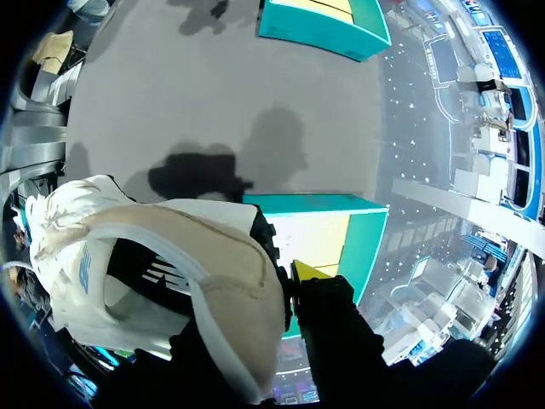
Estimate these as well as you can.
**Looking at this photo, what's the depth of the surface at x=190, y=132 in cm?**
about 34.9 centimetres

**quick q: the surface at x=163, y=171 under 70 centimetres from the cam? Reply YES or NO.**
YES

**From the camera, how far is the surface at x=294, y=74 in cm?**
about 36.3 centimetres

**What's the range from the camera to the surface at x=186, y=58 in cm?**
about 29.7 centimetres

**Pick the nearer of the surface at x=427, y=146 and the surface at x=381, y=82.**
the surface at x=381, y=82

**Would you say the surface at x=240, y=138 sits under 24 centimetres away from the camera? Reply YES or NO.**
NO

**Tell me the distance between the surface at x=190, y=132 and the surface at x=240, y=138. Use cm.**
about 11.5 centimetres

